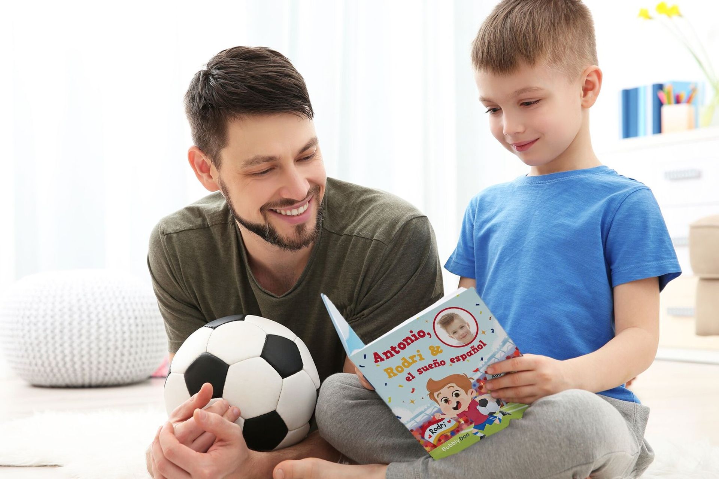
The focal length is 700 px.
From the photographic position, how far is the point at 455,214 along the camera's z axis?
3041mm

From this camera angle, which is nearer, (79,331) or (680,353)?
(79,331)

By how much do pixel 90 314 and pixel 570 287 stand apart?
5.16 feet

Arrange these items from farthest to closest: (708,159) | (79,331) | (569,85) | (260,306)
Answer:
(708,159), (79,331), (260,306), (569,85)

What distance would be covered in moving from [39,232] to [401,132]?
1.42 metres

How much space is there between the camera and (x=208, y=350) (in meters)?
1.08

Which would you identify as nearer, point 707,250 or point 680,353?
point 707,250

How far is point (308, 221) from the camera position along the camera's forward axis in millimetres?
1205

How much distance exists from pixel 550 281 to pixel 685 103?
250cm

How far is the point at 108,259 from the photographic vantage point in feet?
8.01

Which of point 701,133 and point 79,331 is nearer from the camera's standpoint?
point 79,331

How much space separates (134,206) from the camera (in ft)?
7.85

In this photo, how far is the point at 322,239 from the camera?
1276mm

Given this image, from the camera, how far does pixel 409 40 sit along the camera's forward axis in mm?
2895

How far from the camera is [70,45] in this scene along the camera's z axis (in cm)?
236

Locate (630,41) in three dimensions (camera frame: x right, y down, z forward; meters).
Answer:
(1.40, -1.02, 3.61)

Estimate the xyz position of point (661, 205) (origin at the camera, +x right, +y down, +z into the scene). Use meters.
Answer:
(1.28, -0.14, 2.96)

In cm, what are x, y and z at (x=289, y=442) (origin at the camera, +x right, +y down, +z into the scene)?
(-11, 32, 110)

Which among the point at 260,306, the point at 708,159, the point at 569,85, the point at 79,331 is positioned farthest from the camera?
the point at 708,159

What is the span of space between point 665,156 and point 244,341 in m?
2.46

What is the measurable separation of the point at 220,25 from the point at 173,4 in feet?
0.57

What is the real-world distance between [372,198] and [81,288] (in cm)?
123

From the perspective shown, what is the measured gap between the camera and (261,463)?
1.01 m
